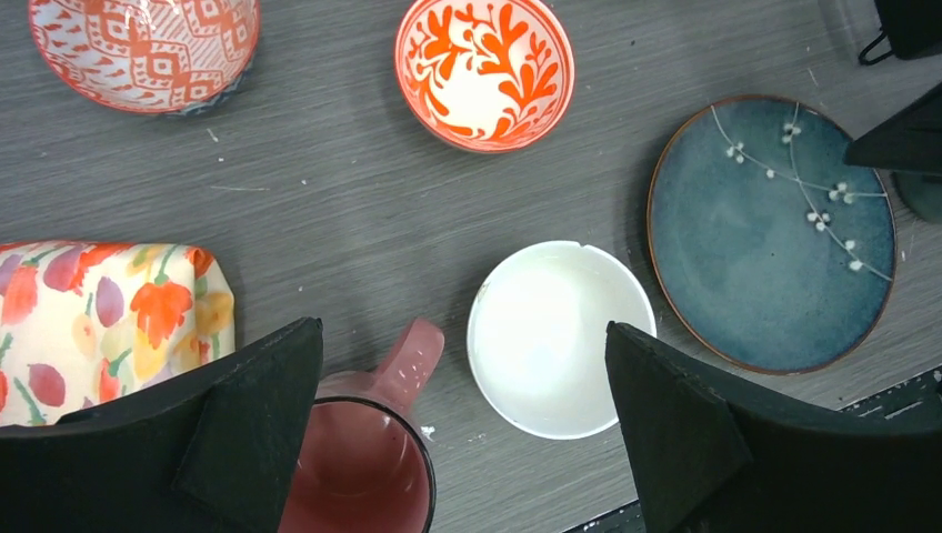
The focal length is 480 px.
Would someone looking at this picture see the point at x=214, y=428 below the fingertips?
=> yes
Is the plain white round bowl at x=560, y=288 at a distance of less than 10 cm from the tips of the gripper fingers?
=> no
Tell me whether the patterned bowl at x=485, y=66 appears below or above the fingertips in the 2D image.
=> above
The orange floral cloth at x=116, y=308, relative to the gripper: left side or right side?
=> left
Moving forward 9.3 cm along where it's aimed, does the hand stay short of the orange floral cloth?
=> no
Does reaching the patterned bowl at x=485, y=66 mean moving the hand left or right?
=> right
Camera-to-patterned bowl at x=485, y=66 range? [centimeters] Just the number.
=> 33.9
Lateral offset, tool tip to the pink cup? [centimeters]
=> 6.5 to the left
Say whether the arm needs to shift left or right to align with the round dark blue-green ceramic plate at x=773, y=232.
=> right
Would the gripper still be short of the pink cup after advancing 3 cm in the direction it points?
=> no
